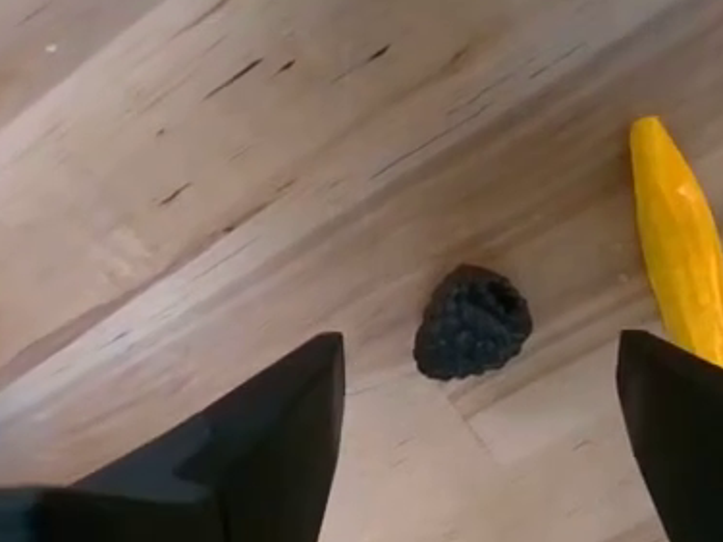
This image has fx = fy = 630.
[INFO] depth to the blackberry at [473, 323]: 12.8 cm.
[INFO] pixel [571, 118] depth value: 13.0 cm.
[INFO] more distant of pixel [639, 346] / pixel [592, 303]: Pixel [592, 303].
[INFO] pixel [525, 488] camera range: 16.3 cm.
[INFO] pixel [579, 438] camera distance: 15.6 cm.
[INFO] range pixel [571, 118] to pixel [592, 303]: 4.4 cm.
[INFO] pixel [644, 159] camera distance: 12.4 cm.
